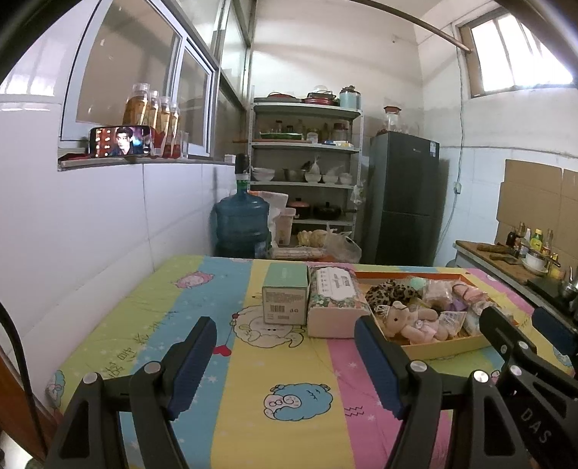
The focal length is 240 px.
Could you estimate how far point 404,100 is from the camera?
6.963 feet

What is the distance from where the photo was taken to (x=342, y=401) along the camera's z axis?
7.79 inches

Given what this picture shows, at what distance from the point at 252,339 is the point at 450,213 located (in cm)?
224.9

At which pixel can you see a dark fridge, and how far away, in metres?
(402, 198), 1.884 metres

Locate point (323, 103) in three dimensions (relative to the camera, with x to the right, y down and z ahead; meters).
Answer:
(0.317, -1.207, 1.897)

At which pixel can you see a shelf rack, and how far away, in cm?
(305, 184), 202.0 cm

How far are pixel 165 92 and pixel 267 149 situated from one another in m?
1.616

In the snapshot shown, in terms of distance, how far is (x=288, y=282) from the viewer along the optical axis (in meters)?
0.329

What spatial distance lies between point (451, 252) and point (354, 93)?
171.5 centimetres

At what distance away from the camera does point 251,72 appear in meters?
2.039

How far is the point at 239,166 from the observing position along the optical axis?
3.457 ft

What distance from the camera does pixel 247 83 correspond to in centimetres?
204.3

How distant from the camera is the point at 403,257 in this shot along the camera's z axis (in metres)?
2.027

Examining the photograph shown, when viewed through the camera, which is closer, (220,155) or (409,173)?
(220,155)

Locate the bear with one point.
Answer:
[411, 320]

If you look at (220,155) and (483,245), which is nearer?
(483,245)

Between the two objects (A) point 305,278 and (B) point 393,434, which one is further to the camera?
(A) point 305,278

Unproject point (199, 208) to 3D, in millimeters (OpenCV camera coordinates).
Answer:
(-355, -109, 884)

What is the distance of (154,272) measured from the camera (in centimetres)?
48.6

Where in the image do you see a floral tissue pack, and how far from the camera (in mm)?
[333,300], 302 mm

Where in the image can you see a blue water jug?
(241,225)

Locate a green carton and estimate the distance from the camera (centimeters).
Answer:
[285, 300], 32.1 centimeters

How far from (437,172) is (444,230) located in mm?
570
